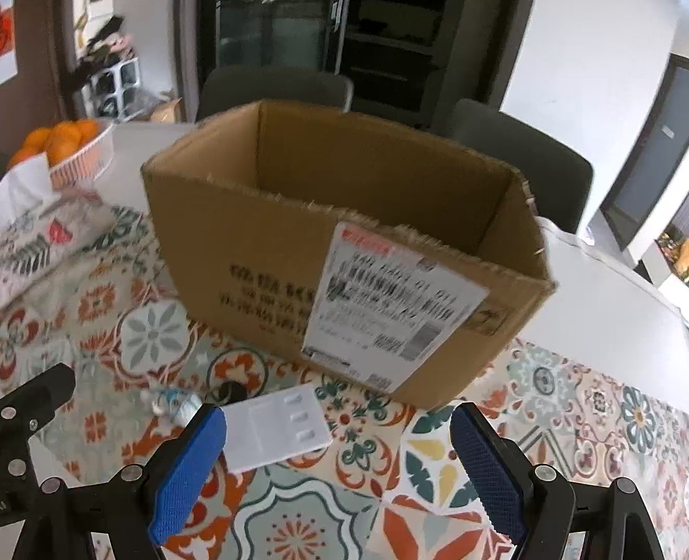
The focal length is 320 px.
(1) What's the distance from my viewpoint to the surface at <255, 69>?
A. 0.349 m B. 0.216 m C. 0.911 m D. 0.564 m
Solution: D.
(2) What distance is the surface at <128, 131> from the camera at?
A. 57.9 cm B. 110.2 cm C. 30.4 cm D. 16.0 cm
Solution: A.
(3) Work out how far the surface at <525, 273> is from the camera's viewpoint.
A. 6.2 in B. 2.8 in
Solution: A.
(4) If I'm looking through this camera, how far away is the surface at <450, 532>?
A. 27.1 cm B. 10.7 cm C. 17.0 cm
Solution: C.
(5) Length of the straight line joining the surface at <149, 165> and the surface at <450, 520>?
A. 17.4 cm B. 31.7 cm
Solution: B.
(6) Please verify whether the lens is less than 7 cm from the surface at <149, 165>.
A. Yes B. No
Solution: B.
